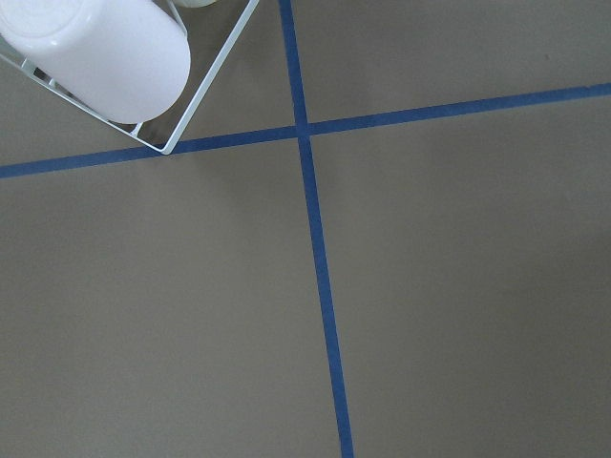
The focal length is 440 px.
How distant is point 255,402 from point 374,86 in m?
0.27

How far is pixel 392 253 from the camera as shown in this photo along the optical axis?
0.36 metres

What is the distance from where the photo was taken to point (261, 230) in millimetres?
358

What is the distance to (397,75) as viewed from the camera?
36.0 centimetres

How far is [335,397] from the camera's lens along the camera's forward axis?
1.165 feet

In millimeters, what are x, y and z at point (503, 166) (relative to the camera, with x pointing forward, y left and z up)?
(358, -159, 53)

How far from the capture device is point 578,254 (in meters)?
0.36

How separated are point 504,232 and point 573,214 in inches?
2.26

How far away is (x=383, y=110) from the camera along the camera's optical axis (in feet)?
1.18

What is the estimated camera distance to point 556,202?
35.7cm

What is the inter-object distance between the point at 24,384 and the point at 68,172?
0.17 meters

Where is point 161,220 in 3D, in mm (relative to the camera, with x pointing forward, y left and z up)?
(359, 117, 9)

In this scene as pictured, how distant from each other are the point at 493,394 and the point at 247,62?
332 millimetres

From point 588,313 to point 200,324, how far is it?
31.1cm

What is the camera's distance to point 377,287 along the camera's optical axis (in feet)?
1.17

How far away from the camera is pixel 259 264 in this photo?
0.36 m

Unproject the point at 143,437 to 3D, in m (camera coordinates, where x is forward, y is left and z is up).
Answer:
(0.355, 0.130, -0.165)

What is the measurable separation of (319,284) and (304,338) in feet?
0.15
